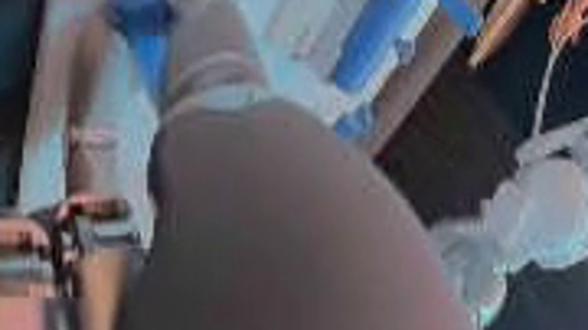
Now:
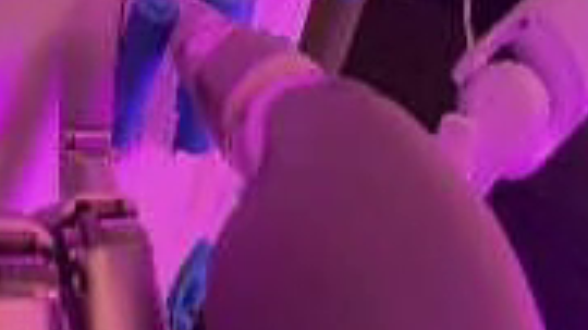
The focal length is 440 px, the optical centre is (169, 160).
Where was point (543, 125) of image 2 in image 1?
[585, 231]
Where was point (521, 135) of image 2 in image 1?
[564, 229]
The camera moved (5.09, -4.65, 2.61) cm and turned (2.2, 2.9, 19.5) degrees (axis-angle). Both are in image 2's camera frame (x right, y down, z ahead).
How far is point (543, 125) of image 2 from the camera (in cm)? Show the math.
In image 1: (585, 231)
Lens distortion: too large to triangulate
Estimated depth ≈ 30.4 cm
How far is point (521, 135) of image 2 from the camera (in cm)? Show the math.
In image 1: (564, 229)
Lens distortion: too large to triangulate
Estimated depth ≈ 30.9 cm
